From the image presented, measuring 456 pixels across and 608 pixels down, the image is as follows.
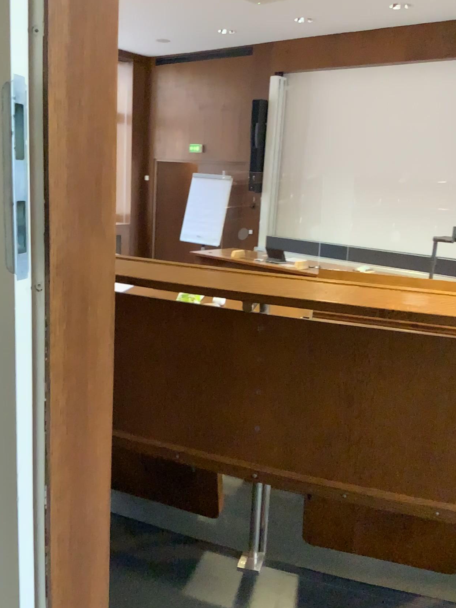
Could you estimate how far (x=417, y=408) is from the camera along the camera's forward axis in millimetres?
1338

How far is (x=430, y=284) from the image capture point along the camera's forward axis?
3.91ft

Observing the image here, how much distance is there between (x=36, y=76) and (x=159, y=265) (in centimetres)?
92

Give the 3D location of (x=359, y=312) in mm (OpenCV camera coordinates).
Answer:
(265, 16, 1187)

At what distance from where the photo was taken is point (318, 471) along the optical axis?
145cm

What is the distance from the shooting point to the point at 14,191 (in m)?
0.47

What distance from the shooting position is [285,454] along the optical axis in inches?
58.0

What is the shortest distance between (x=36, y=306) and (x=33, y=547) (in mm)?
225

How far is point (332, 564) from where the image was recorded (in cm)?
186

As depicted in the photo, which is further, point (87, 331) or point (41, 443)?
point (87, 331)

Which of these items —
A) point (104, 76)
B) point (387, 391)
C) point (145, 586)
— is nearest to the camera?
point (104, 76)

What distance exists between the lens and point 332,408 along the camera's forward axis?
1.40 meters

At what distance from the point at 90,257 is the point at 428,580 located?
1425mm

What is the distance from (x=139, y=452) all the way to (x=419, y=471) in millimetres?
728

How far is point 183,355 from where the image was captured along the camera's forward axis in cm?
149

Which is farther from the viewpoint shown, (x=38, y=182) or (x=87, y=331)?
(x=87, y=331)

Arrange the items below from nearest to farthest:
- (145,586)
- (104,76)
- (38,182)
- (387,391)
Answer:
(38,182) → (104,76) → (387,391) → (145,586)

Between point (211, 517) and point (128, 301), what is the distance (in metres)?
0.84

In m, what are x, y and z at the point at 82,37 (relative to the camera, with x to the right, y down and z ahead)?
(-0.12, -0.23, 0.49)

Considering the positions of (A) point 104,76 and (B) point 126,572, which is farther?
(B) point 126,572

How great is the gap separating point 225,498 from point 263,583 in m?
0.81

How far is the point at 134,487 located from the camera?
179cm

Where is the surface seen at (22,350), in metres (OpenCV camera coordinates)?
(-0.18, 0.04, 0.50)
